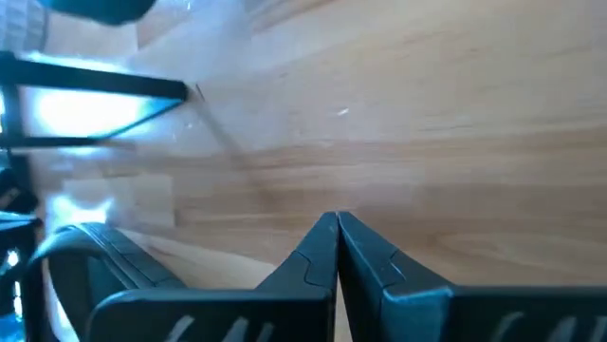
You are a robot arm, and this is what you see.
Checking point 443,172 against point 130,64, the one with less depth is point 443,172.
Point 495,155 has a depth from the camera of 8.5 centimetres.
The distance from the camera to point 165,180 exceeds that to point 442,100 by 11.8 centimetres.
Going straight from point 497,253 to point 165,180 covers 19.7 centimetres.
